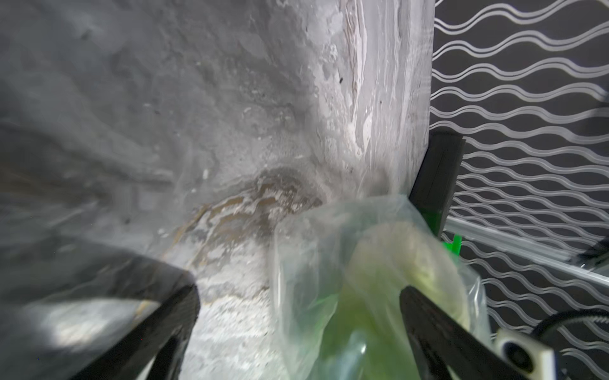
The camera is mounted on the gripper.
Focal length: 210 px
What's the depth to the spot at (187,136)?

about 7.9 cm

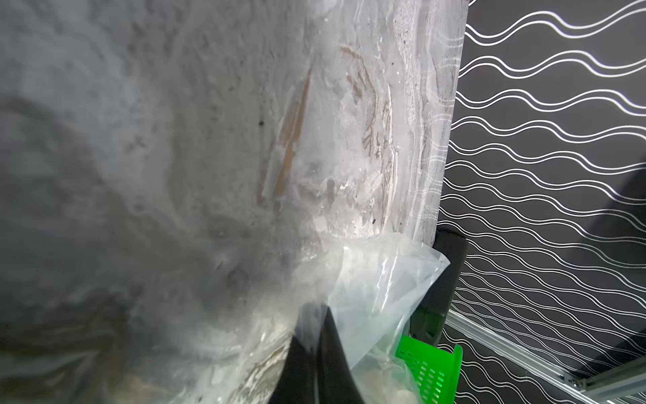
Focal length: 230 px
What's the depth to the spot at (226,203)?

about 7.3 cm

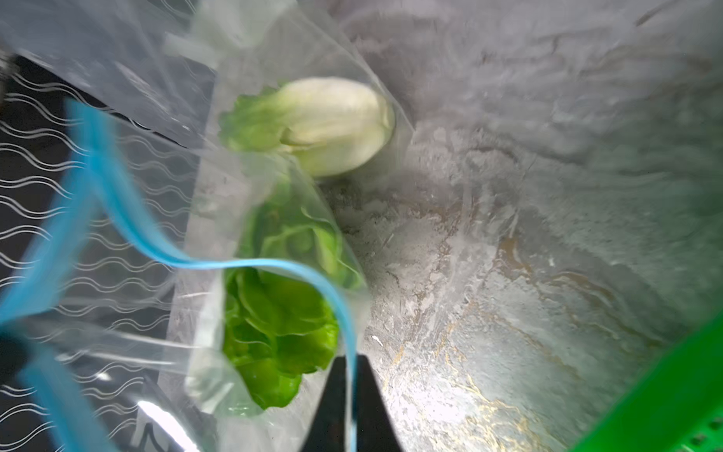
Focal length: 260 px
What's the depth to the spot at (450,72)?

about 26.0 cm

